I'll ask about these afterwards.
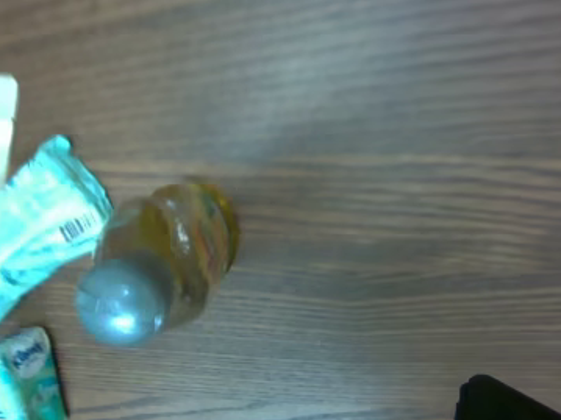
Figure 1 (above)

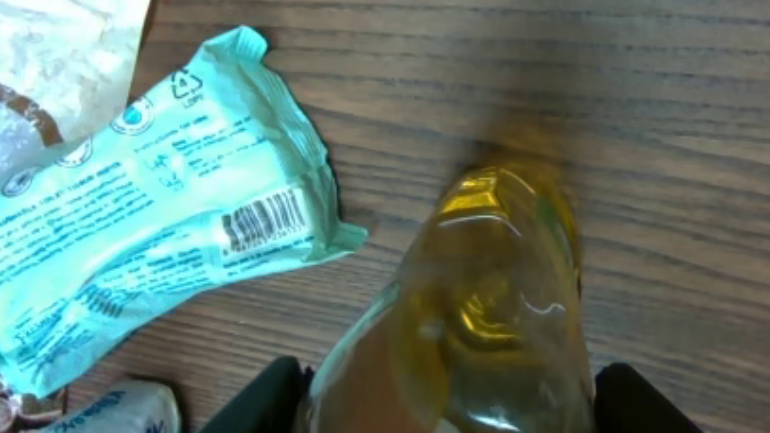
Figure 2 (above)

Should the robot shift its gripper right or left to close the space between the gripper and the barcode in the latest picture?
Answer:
Left
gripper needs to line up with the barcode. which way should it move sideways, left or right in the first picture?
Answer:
Left
